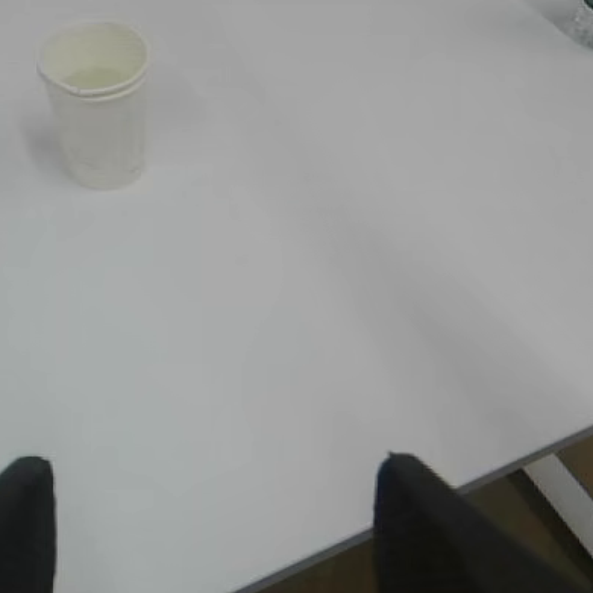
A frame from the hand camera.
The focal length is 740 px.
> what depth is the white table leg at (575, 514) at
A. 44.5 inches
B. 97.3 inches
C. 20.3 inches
A
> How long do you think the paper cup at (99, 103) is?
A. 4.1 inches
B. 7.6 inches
A
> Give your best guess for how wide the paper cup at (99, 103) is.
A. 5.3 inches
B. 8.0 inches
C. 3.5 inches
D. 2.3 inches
D
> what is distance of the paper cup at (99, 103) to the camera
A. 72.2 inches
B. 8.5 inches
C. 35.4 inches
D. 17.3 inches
D
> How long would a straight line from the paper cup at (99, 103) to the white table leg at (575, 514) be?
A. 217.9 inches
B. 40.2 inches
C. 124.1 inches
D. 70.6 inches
B
